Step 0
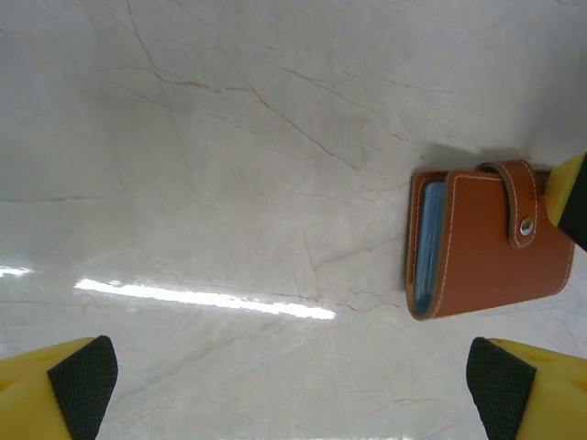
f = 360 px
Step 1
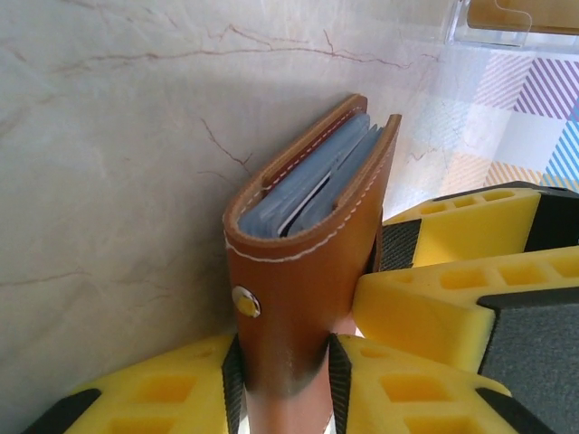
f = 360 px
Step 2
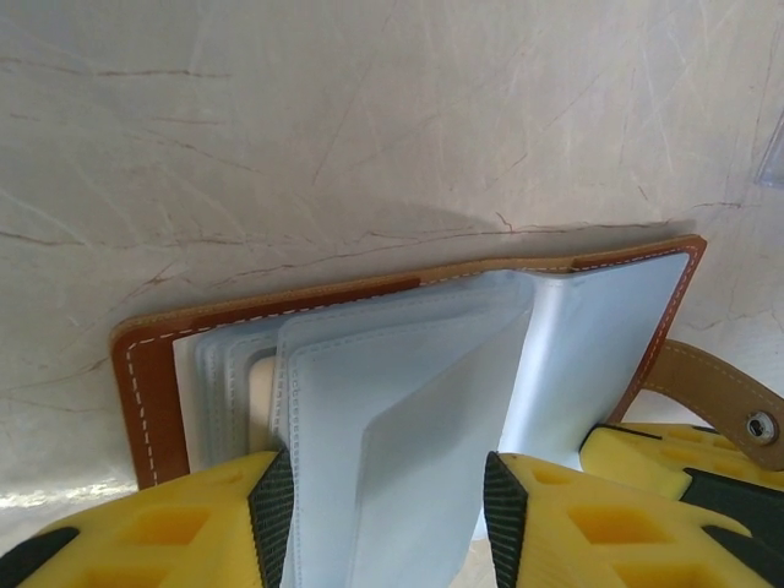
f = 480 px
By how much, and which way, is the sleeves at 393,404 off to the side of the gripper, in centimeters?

0.1 right

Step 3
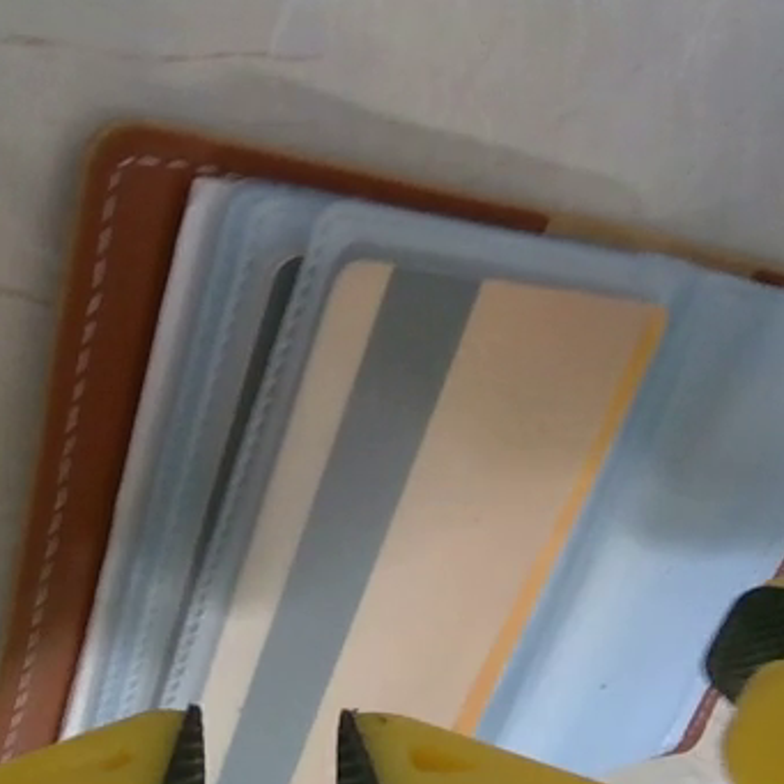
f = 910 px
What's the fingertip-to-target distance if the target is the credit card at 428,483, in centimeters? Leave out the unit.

3.7

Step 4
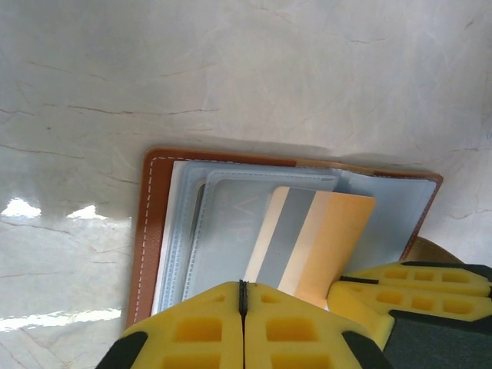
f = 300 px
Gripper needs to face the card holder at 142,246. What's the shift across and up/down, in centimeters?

3.7 left, 0.4 up

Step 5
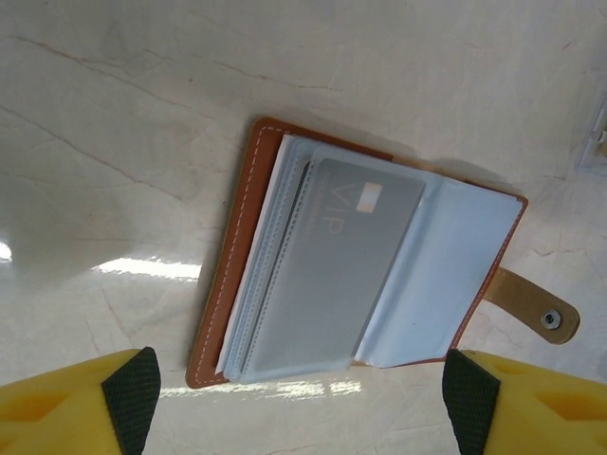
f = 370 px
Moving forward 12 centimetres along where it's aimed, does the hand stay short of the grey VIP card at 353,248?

No.

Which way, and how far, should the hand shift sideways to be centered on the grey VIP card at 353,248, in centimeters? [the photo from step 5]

2.1 right

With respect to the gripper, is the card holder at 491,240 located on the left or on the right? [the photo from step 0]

right

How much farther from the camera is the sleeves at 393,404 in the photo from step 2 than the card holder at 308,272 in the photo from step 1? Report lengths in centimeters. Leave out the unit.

3.6

